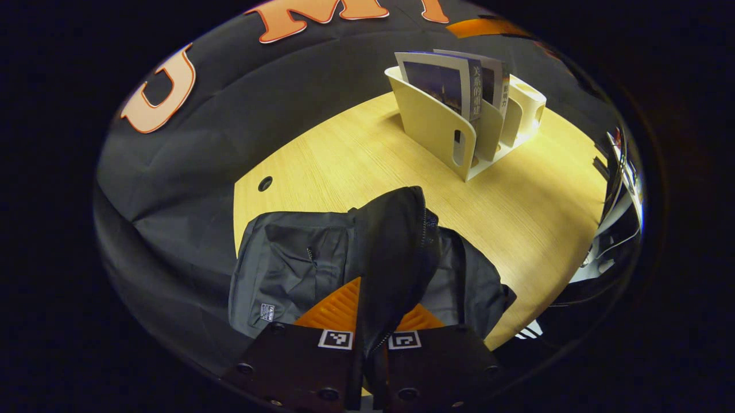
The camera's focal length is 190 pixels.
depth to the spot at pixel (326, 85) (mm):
413
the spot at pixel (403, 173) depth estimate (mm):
362
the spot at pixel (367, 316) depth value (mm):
86
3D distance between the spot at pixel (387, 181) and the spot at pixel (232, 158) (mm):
500
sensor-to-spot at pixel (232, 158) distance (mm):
458
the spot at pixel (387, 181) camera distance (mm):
363
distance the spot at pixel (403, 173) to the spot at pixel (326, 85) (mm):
388
